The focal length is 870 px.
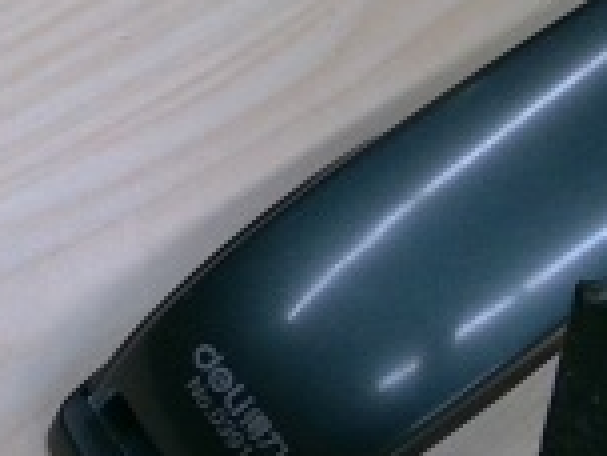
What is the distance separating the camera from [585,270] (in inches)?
5.88

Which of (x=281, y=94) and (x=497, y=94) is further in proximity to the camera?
(x=281, y=94)

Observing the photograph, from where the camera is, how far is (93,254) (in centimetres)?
18.8

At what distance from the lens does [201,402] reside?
0.441 feet

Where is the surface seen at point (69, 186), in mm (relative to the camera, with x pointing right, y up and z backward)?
(-53, 10, -195)

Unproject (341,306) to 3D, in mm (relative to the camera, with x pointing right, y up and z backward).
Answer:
(5, -12, -138)

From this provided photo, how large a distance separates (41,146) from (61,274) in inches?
1.33

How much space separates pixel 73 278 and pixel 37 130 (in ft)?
0.131

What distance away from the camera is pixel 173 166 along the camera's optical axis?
20.7 cm

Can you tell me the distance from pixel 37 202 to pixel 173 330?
70 millimetres

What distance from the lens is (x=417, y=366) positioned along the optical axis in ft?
0.453

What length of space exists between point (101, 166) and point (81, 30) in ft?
0.135

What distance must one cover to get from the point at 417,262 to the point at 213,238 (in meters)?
0.068

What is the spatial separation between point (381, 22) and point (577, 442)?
0.558 ft

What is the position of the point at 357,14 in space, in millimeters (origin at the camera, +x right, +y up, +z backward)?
(13, 57, -249)

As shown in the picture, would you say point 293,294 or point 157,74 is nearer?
point 293,294

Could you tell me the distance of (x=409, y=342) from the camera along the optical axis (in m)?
0.139

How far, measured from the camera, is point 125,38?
22.2 centimetres

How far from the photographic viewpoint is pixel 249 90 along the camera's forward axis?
0.225 meters

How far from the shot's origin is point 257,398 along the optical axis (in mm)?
134

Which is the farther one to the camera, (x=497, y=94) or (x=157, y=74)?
(x=157, y=74)
